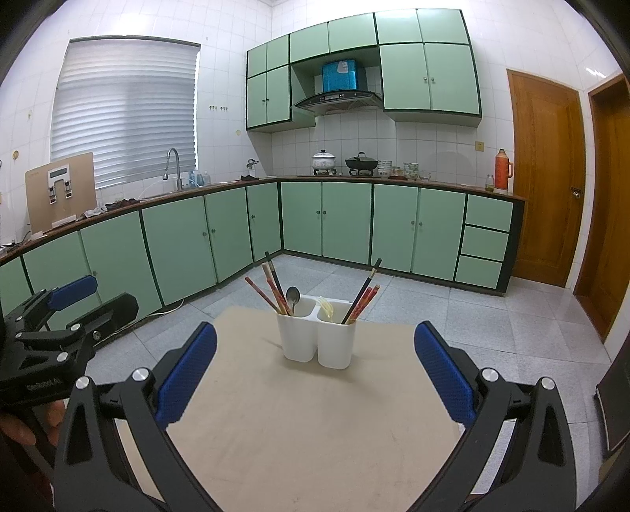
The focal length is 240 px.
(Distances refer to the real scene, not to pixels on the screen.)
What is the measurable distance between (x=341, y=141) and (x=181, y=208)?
1721mm

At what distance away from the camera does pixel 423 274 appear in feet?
5.936

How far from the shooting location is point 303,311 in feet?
1.551

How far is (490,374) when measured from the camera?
67mm

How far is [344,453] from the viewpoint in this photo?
0.273 m

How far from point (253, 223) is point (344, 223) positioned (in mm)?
791

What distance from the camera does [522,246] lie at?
65.97 inches

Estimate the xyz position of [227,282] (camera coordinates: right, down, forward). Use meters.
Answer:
(-0.733, 0.207, 1.909)

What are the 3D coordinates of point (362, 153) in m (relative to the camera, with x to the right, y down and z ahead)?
(0.410, -0.935, 2.000)

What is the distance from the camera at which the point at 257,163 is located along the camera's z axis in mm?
2596

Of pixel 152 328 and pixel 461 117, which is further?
pixel 461 117

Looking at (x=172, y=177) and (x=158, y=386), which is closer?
(x=158, y=386)

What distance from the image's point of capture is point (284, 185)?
223.2 cm

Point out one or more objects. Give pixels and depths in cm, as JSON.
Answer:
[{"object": "white two-compartment utensil holder", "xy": [317, 341], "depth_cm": 44.3}, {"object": "beige table", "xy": [311, 425], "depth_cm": 32.5}, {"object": "pale yellow fork", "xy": [326, 307], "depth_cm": 46.2}, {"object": "metal spoon", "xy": [293, 296], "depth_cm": 48.1}]

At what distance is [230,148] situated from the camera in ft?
7.395

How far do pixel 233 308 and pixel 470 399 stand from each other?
66.9 cm

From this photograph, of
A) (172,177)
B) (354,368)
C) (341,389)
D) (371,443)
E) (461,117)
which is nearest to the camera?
(371,443)

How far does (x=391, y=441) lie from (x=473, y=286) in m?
1.730
